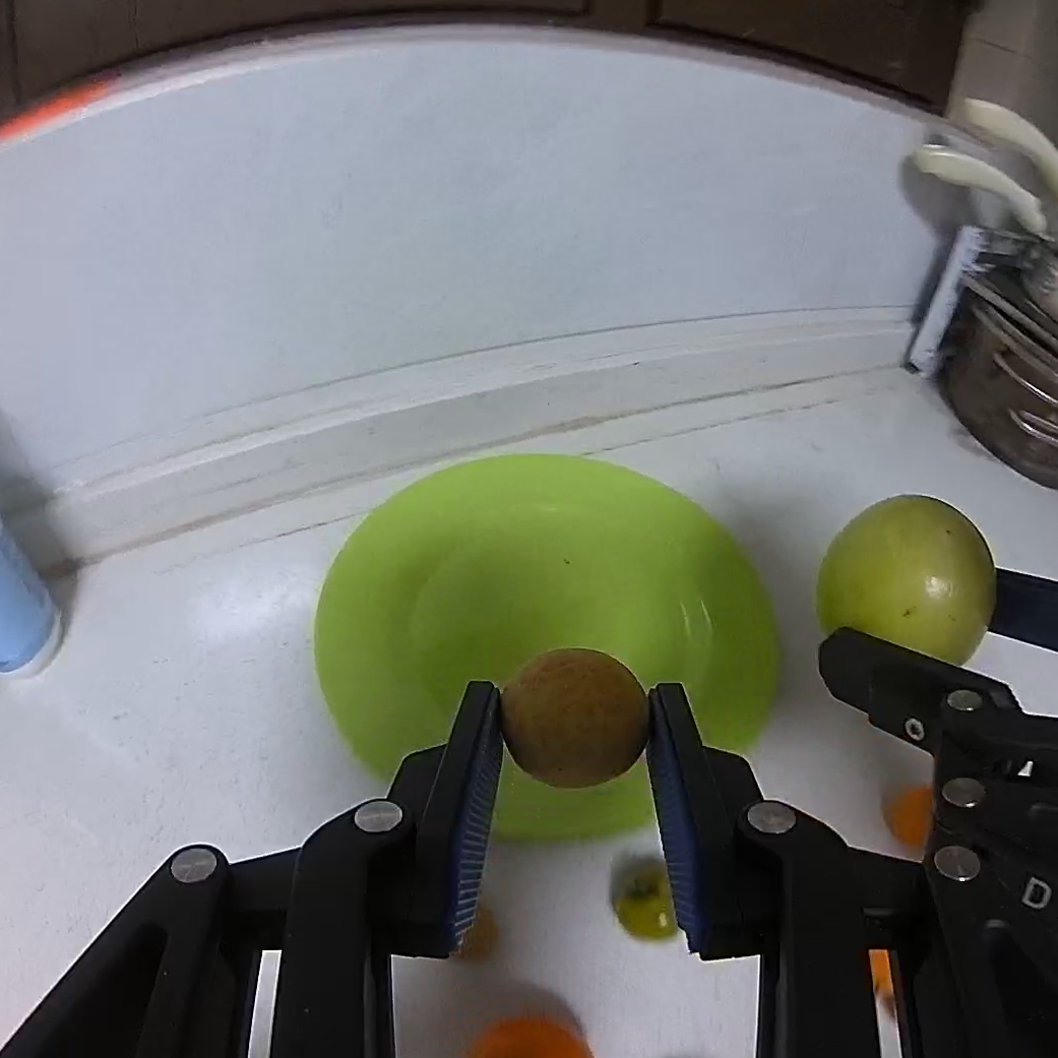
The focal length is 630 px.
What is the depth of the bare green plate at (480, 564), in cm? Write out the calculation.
Real size: about 22.3 cm
Edges: (314, 629), (763, 590)
Size in pixels = sqrt((763 - 314)^2 + (629 - 590)^2) = 451 px
Distance = focal length * real size / size in pixels = 630 * 22.3 / 451 = 31.2 cm
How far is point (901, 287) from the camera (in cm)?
49.0
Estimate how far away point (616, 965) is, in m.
0.203
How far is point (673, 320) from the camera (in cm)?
41.2
